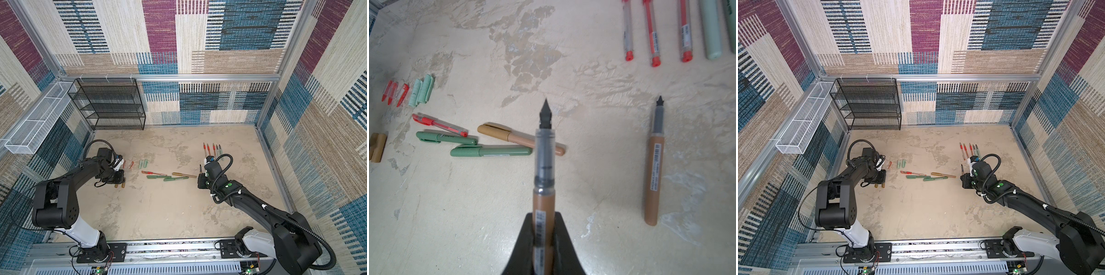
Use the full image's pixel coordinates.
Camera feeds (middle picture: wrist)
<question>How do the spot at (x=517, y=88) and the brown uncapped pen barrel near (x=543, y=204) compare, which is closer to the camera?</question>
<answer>The brown uncapped pen barrel near (x=543, y=204)</answer>
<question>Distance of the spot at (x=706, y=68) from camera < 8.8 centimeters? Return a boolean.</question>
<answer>False</answer>
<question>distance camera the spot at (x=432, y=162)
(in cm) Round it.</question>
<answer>26 centimeters</answer>
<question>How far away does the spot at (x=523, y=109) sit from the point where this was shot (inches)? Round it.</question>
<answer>9 inches</answer>
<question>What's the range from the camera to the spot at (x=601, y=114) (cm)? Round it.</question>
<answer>19 centimeters</answer>
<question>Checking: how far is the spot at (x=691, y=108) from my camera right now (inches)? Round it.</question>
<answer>7 inches</answer>
